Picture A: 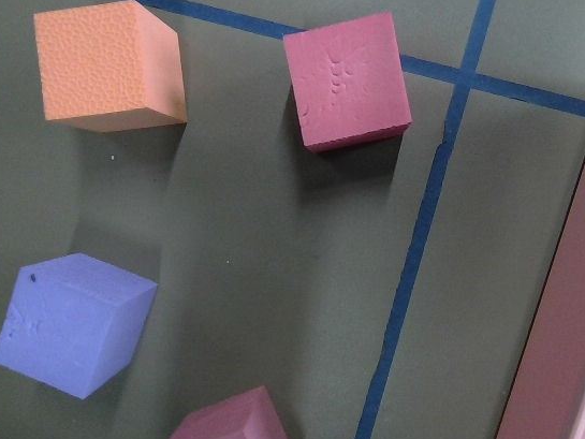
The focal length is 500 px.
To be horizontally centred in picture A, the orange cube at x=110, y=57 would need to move right.
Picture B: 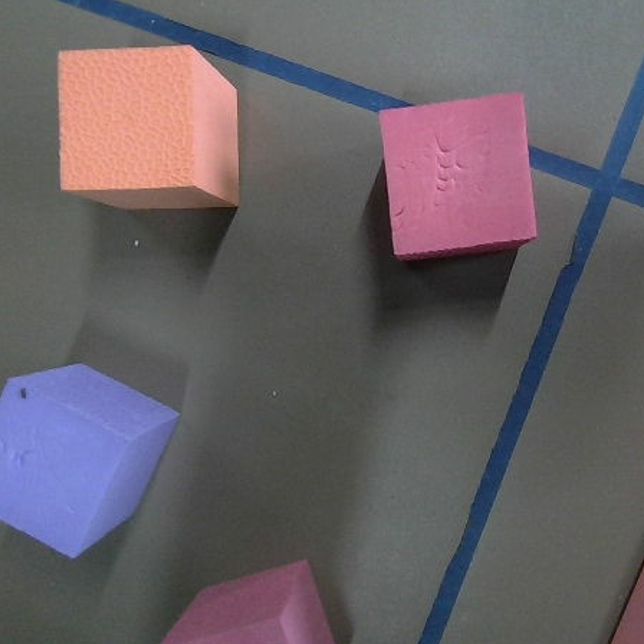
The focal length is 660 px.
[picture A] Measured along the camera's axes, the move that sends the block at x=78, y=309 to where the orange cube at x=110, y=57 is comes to 2.2 cm to the right, 14.2 cm up and 0.9 cm back.
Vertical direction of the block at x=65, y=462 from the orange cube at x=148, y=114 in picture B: down
